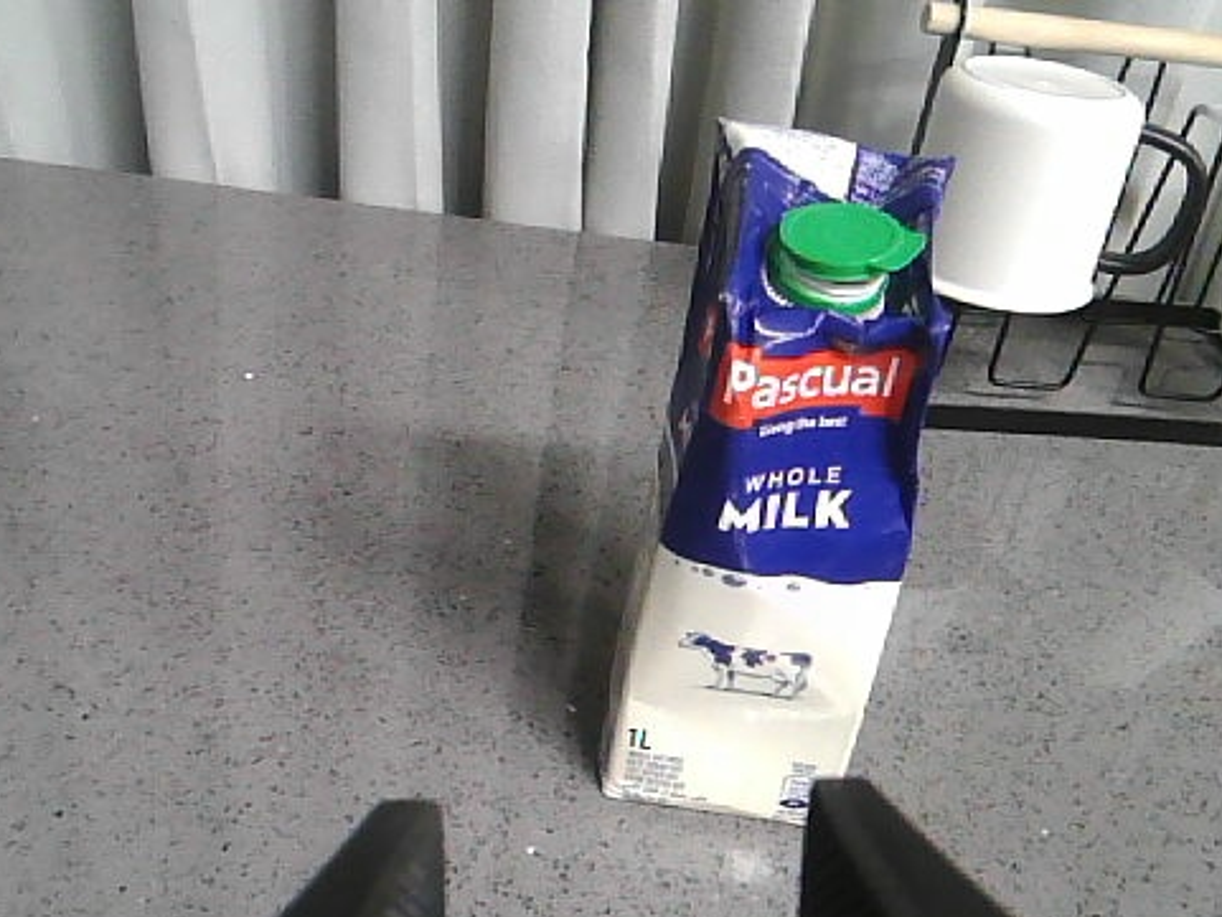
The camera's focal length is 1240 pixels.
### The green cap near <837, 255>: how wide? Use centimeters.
I'd put it at 3.0 centimeters.

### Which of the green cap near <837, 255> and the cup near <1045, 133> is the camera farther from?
I'd go with the cup.

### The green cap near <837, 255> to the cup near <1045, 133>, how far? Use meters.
~0.270 meters

